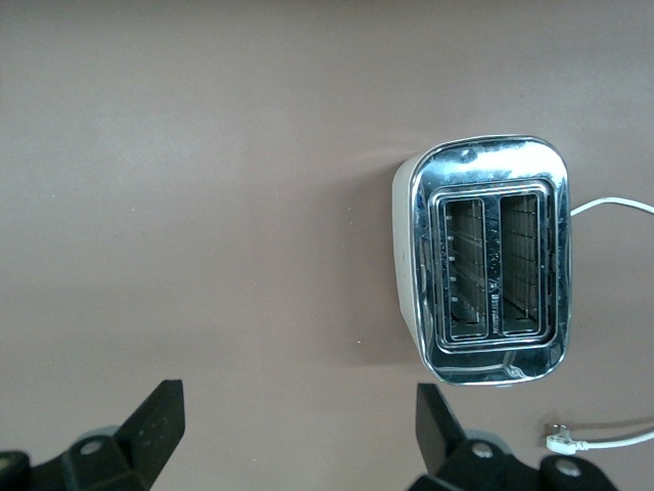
Is the target, the toaster at (491, 271), left or right of where the fingers are? Tell me briefly.
Pretty sure it's right.
How much should the hand move up or down, in its own frame, to line up with the toaster at (491, 271) (centimeters)? Tell me briefly.
The toaster at (491, 271) is 0.9 centimetres up.
Project the fingertip-to-toaster at (491, 271) vector onto the approach axis: how long is it (centimeters)? Tell me briefly.
About 22.5 centimetres, forward only.
